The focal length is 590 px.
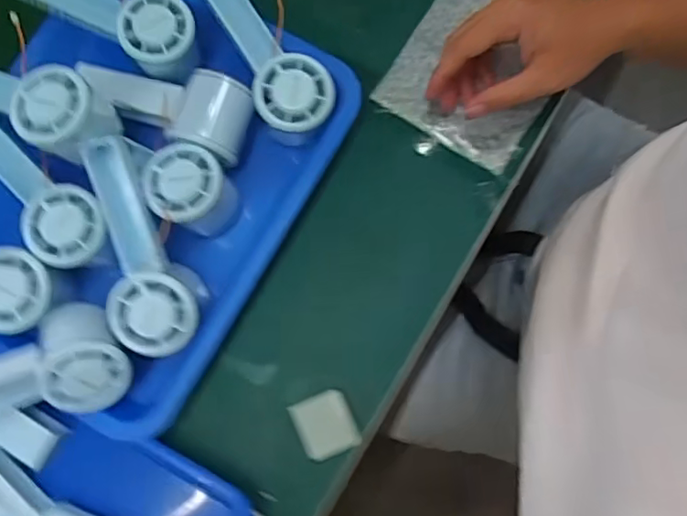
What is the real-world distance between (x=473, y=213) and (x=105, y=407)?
1.025ft

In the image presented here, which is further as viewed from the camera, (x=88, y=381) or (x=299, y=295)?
(x=299, y=295)

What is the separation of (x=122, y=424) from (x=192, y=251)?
0.136m

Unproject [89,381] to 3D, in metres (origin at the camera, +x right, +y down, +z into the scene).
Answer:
(-0.174, 0.084, 0.405)

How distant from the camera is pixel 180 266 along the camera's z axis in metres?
0.448

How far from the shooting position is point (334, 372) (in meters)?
0.476

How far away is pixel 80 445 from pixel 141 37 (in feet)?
1.023

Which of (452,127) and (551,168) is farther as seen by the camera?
(551,168)

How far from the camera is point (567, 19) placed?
0.406m

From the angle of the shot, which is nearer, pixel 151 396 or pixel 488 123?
pixel 151 396

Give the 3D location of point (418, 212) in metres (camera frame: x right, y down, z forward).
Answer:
(0.061, -0.037, 0.479)

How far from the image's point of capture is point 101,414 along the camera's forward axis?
0.421 meters

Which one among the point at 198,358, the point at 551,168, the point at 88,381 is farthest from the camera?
the point at 551,168

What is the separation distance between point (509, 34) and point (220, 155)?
0.227m

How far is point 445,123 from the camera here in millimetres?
486

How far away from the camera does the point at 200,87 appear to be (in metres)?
0.436

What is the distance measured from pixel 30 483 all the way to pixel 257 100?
0.325 metres

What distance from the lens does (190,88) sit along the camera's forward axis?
17.14 inches

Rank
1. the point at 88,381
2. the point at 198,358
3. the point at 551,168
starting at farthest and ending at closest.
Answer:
the point at 551,168 → the point at 198,358 → the point at 88,381

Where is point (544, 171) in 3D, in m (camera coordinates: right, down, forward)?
(0.213, -0.092, 0.627)

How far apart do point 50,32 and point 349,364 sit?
0.356m

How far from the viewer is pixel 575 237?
0.469m

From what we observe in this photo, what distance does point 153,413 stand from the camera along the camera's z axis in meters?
0.433
